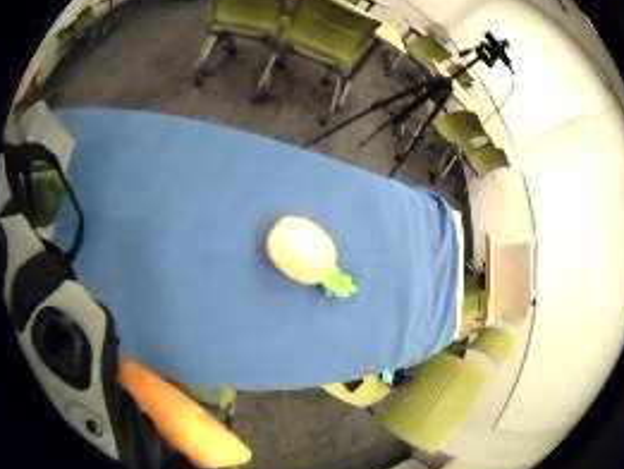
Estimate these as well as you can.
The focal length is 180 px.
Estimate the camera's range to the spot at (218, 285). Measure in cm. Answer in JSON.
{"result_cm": 25.1}
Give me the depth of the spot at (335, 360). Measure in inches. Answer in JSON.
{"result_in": 11.8}
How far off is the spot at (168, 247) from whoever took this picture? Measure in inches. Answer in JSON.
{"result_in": 9.1}
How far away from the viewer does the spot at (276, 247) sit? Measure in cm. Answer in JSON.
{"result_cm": 24.3}
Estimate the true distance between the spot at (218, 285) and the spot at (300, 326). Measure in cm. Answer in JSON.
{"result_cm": 15.1}
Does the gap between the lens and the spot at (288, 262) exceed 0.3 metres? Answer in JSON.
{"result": false}
